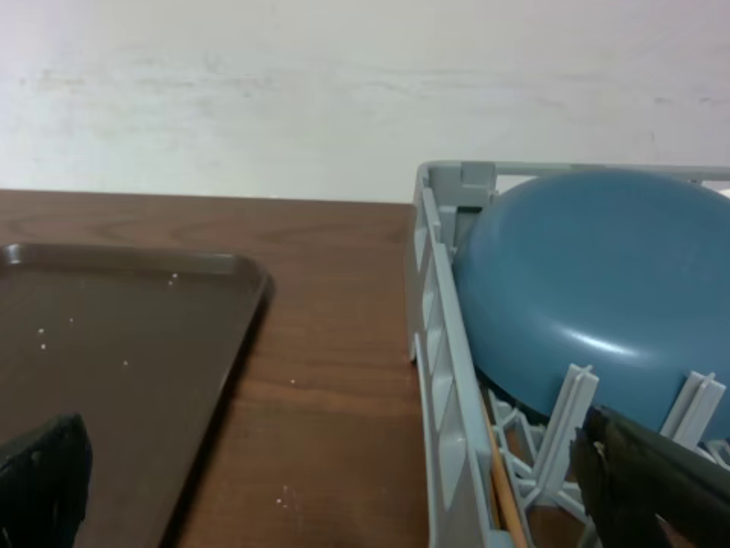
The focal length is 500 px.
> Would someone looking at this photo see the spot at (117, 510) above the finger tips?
No.
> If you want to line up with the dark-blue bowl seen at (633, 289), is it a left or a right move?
Going by the photo, right.
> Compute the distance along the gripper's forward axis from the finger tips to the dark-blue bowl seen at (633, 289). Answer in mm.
155 mm in the pointing direction.
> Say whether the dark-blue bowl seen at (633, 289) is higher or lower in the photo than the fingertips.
The dark-blue bowl seen at (633, 289) is higher in the photo.
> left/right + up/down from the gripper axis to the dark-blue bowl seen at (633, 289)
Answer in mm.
The gripper should go 158 mm to the right and 42 mm down.
